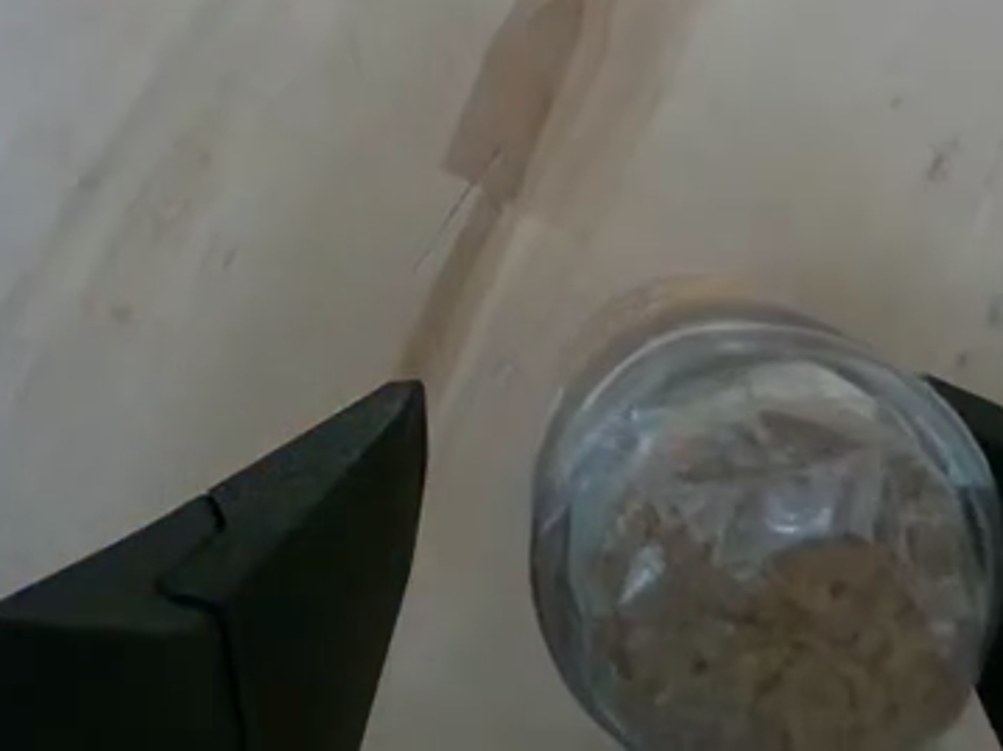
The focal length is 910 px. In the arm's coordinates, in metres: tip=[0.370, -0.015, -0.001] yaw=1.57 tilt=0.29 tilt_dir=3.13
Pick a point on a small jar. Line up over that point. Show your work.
Small jar: at (772, 531)
Going straight down, the gripper lands at: (662, 414)
Gap right in the picture ≈ 0.004 m
Gap up in the picture ≈ 0.001 m
Picture right, in the arm's axes = (cos(yaw), sin(yaw)) = (cos(1.57), sin(1.57)) = (0.001, 1.000)
Picture up, in the arm's axes = (-sin(yaw), cos(yaw)) = (-1.000, 0.001)
Move = gap right × picture right + gap up × picture up = 0.004 × (0.001, 1.000) + 0.001 × (-1.000, 0.001) = (-0.001, 0.004) m
Goal = tip + move = (0.370, -0.015) + (-0.001, 0.004) = (0.369, -0.011) m
Length of the move = √((-0.001)² + 0.004²) = 0.004 m
Lined up before the move (within 0.02 m)? 0.004 < 0.02, so yes
